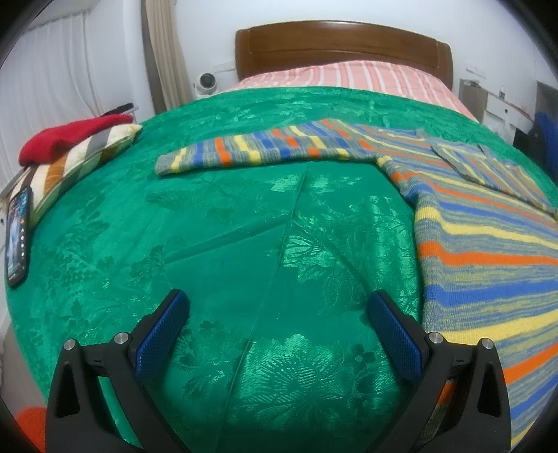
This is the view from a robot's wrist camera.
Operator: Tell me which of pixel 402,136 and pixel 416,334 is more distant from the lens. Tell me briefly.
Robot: Pixel 402,136 is more distant.
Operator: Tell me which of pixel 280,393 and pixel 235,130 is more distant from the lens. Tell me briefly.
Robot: Pixel 235,130 is more distant.
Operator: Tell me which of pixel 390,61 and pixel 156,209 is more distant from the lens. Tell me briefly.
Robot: Pixel 390,61 is more distant.
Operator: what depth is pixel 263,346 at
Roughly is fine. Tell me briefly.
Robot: Depth: 8cm.
